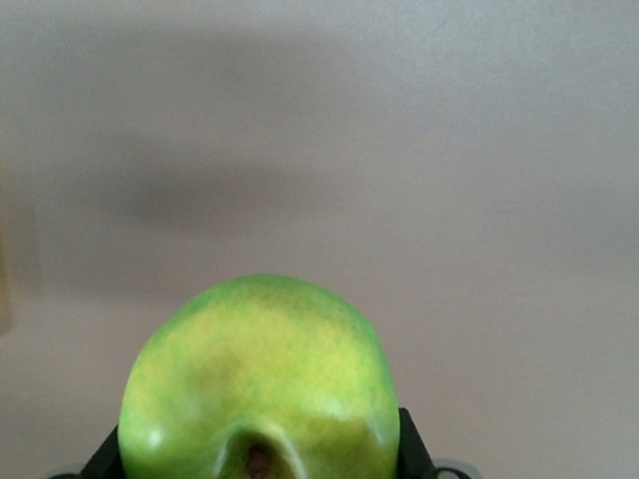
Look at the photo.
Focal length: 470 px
How far away from the viewer does the spot at (344, 473) sit?
[a] 4.5 in
[b] 7.2 in
Answer:
[a]
Looking at this photo, is the apple at (259, 410) farther from the camera than the spot at (453, 397)?
[a] Yes
[b] No
Answer:
[b]
What depth does the camera see the spot at (527, 455) at?
[a] 31.3 in
[b] 22.1 in
Answer:
[b]
Roughly how far is the apple at (259, 410) from the spot at (5, 374) in the actual scene?
[a] 22.7 in
[b] 47.8 in
Answer:
[a]
